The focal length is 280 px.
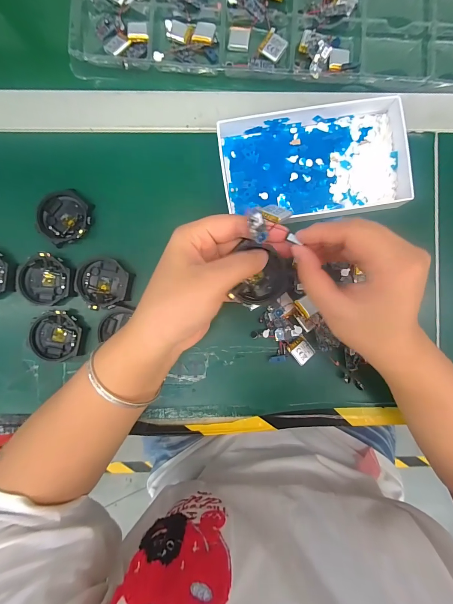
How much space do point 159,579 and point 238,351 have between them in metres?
0.17

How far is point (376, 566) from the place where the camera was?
0.20 meters

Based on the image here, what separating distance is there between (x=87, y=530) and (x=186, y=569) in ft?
0.26

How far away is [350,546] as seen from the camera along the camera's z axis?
212 millimetres

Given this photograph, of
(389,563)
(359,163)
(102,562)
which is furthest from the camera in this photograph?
(359,163)

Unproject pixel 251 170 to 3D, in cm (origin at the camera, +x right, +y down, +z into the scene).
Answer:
(2.6, -13.2, 28.3)

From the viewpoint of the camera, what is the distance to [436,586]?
18.0 centimetres

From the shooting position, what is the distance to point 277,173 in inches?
11.12

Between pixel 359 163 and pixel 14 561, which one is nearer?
pixel 14 561

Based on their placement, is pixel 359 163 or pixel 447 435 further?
pixel 359 163

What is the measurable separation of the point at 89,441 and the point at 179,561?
10.4 cm

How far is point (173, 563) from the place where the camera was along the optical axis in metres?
0.20

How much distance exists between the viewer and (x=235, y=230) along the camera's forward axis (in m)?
0.21

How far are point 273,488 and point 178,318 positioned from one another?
209 millimetres

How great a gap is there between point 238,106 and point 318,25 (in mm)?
115

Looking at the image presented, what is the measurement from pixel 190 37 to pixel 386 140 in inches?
8.77

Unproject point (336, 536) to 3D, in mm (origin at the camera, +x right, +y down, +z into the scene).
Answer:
(88, 184, 221)

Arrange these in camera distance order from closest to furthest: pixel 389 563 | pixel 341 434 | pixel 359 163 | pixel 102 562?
pixel 389 563, pixel 102 562, pixel 359 163, pixel 341 434

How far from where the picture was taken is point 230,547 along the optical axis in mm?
215

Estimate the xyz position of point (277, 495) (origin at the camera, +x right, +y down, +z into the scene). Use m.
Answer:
(0.049, 0.184, 0.270)

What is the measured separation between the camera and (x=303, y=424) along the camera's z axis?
11.36 inches

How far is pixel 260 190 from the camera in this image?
0.28 meters
